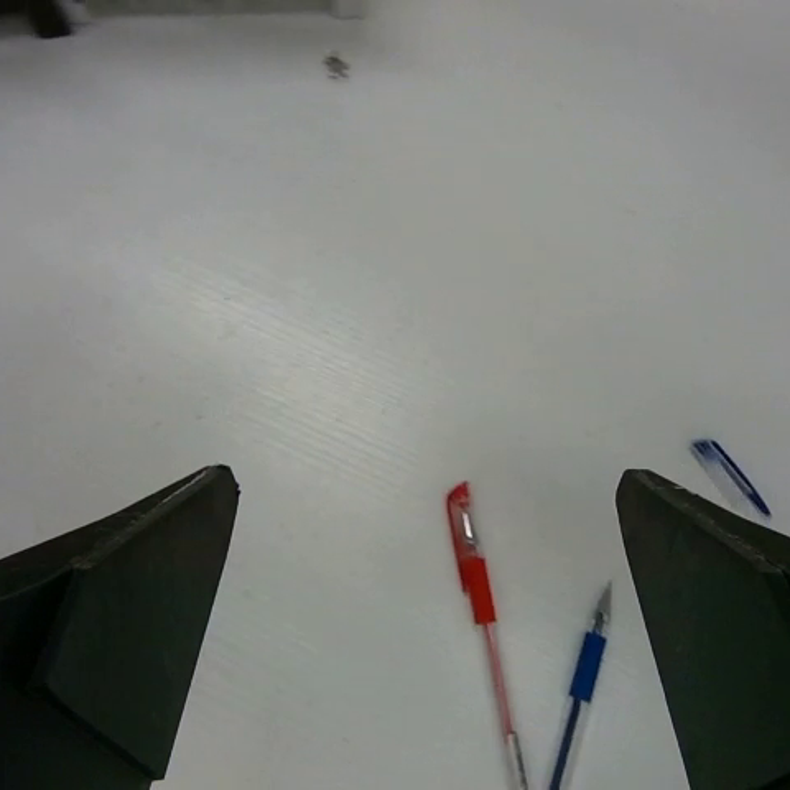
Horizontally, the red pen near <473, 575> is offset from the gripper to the right.
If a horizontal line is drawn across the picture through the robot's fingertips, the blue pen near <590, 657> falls below it.
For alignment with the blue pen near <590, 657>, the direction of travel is right.
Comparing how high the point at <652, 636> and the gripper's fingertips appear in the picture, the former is lower.
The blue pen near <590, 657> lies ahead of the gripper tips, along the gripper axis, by 1.8 centimeters.
